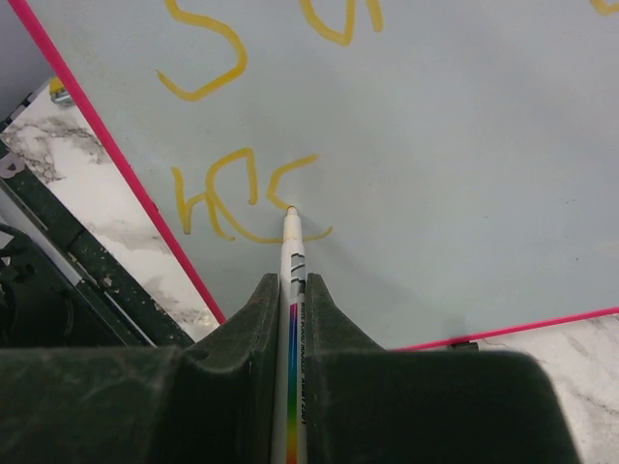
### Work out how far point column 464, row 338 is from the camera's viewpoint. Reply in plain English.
About 0.256 m from the camera.

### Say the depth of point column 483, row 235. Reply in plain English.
It's about 0.202 m away.

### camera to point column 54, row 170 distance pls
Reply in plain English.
The depth is 0.395 m.

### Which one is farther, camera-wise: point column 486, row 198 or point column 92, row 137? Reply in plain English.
Point column 92, row 137 is farther.

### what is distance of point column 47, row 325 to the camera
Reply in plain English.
It's 0.312 m away.

